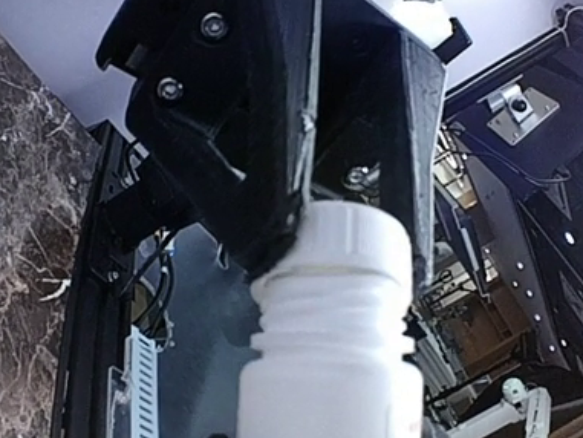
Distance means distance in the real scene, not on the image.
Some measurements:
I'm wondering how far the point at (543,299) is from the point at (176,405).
approx. 535.3 cm
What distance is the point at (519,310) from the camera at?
approx. 501.0 cm
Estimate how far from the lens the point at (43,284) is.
approx. 44.9 cm
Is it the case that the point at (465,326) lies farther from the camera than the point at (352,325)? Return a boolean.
true
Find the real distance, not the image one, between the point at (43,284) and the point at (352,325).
approx. 44.0 cm
